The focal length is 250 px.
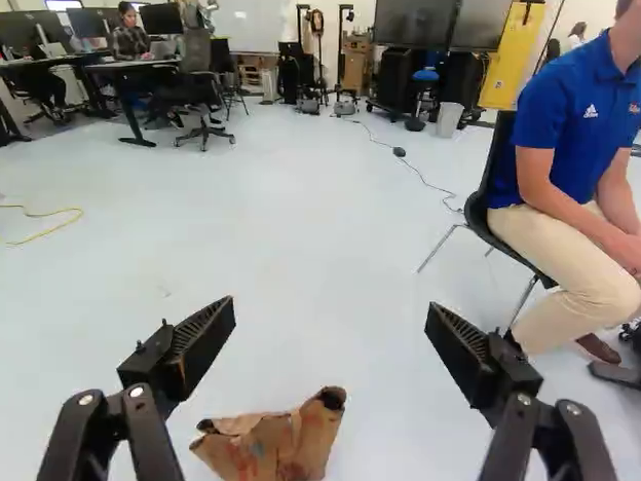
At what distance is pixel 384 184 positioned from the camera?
2115 millimetres

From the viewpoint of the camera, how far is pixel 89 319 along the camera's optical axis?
1063mm

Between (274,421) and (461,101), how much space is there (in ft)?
13.655

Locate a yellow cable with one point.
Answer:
[53, 212]

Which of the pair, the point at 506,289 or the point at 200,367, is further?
the point at 506,289

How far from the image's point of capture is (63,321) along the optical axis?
1055mm

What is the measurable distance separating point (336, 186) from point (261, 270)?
3.543ft

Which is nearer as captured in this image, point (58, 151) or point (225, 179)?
point (225, 179)

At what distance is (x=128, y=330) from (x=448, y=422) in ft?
4.151

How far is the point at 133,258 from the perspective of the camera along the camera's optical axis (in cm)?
136.9

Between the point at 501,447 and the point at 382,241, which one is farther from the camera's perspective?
the point at 382,241

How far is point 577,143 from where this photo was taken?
67.7 centimetres

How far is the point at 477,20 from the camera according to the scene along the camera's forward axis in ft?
9.743

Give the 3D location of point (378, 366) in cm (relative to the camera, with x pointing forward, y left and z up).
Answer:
(90.9, -22.2, -48.1)

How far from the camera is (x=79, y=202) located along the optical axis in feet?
5.972

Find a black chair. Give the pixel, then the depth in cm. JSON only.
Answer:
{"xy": [480, 212], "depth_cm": 96.5}

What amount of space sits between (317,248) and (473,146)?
2.648 metres

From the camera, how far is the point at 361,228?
5.263 feet

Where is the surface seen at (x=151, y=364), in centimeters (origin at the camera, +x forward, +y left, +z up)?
(10.9, 7.5, -5.5)
